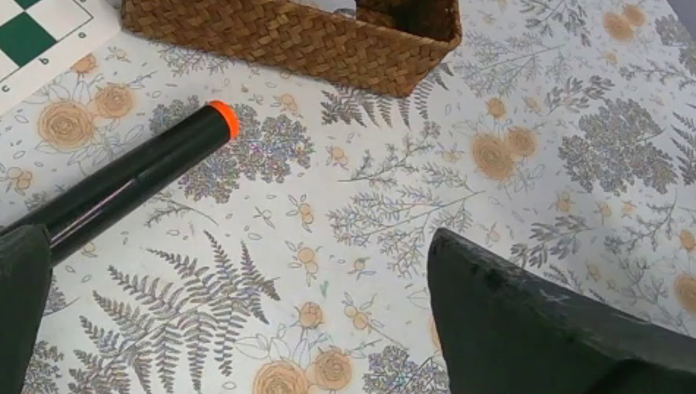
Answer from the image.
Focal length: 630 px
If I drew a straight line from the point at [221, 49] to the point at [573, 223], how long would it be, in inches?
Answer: 13.6 inches
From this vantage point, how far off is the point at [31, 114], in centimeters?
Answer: 41.3 centimeters
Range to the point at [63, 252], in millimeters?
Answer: 366 millimeters
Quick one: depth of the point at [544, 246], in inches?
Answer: 22.5 inches
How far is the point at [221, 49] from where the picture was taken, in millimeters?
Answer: 487 millimeters
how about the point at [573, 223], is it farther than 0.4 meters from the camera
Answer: yes
